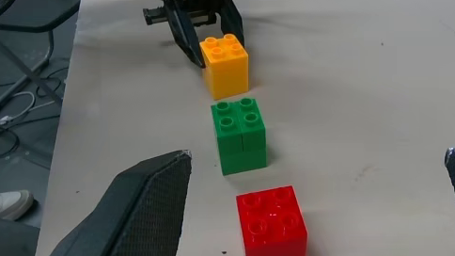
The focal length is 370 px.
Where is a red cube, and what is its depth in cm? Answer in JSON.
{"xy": [270, 231], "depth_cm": 17.8}
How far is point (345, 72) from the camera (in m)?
0.334
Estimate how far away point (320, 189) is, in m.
0.238
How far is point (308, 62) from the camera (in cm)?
34.5
